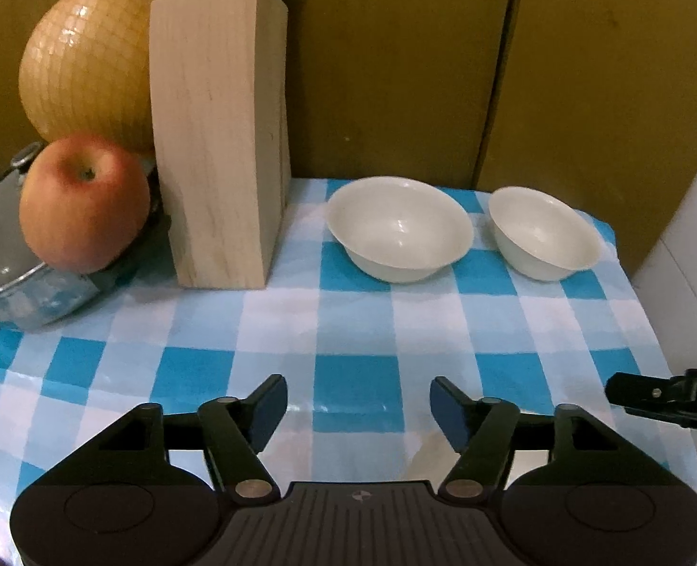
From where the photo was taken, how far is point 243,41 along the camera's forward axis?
0.16 meters

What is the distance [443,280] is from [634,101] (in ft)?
1.06

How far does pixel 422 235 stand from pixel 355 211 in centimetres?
6.2

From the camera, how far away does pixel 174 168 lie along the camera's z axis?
0.676 ft

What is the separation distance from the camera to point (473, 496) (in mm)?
53

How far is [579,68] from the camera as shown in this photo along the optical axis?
25.8 centimetres

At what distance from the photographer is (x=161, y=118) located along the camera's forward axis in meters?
0.19

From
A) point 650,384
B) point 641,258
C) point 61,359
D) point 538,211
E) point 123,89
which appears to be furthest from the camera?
point 641,258

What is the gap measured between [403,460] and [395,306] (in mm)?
114

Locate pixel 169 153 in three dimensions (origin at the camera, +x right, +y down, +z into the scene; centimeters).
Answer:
(-11.6, -8.5, 20.0)

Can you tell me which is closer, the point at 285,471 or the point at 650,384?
the point at 650,384

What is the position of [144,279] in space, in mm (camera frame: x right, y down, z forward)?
(-173, -5, 268)

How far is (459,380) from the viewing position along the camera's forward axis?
22.3cm

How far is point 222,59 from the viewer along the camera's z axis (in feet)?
0.56

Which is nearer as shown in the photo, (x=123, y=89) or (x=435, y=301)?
(x=123, y=89)

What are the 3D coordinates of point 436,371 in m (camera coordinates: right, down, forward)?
(0.058, 0.059, 0.227)

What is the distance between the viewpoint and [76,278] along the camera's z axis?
0.659 feet

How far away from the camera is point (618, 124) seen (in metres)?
0.29

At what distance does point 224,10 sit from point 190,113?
0.07 meters

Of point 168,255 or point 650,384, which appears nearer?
point 650,384

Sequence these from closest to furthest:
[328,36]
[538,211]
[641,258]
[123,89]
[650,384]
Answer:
1. [650,384]
2. [123,89]
3. [328,36]
4. [538,211]
5. [641,258]

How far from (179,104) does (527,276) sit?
0.30 metres

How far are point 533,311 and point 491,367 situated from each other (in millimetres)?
74
